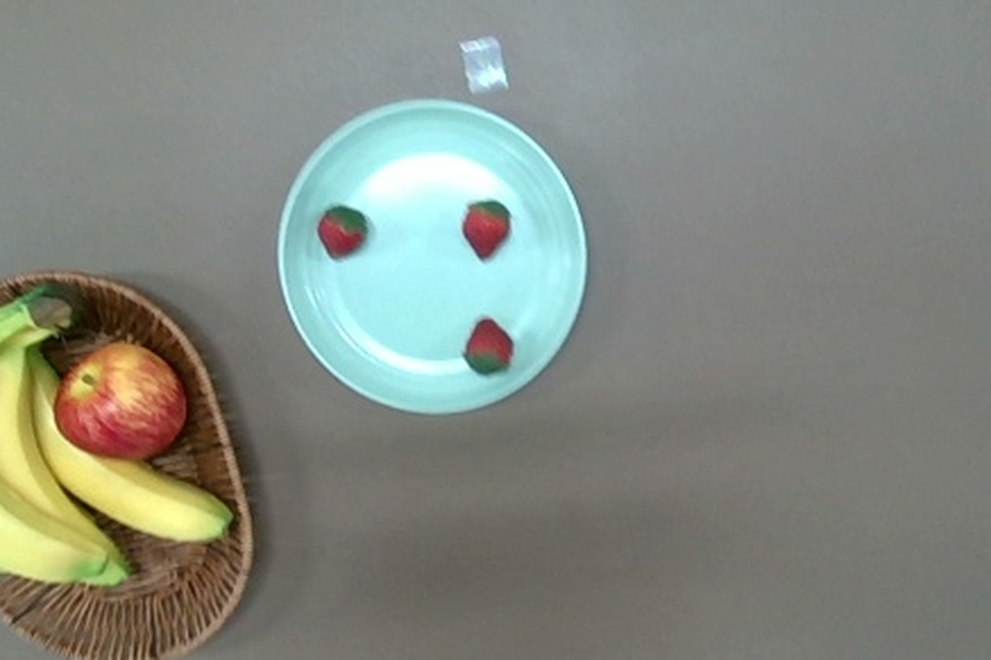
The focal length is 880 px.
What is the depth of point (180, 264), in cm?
59.1
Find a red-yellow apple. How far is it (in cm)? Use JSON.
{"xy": [119, 400], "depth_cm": 53.3}
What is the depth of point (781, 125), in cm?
56.1
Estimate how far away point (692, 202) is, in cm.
57.2
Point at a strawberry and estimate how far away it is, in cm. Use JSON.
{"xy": [486, 223], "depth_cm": 55.2}
